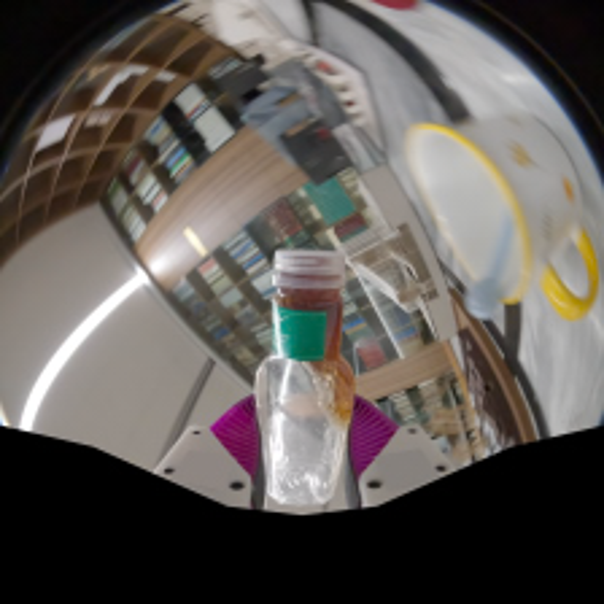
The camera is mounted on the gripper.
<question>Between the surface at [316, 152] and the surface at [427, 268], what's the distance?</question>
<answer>Approx. 0.41 m.</answer>
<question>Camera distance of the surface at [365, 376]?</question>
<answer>Approx. 2.99 m.</answer>
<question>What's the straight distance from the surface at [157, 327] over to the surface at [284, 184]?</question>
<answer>Approx. 2.26 m.</answer>
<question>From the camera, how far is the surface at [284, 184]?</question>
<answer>Approx. 1.86 m.</answer>
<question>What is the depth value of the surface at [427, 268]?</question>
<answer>Approx. 0.56 m.</answer>
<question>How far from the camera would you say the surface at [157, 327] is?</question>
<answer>Approx. 2.57 m.</answer>
